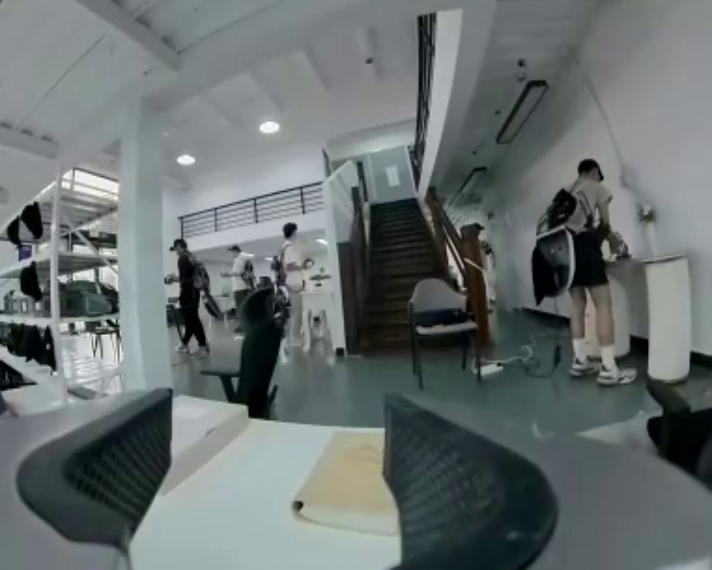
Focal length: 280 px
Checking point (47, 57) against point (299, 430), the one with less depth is point (299, 430).
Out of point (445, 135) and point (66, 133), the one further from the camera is point (445, 135).
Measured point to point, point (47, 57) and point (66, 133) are 3.8 ft apart.
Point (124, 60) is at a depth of 3.9 ft.
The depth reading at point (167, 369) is 5.3 ft.
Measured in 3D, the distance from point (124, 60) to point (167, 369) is 7.7 ft.
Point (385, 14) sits 4.2 ft from the camera.
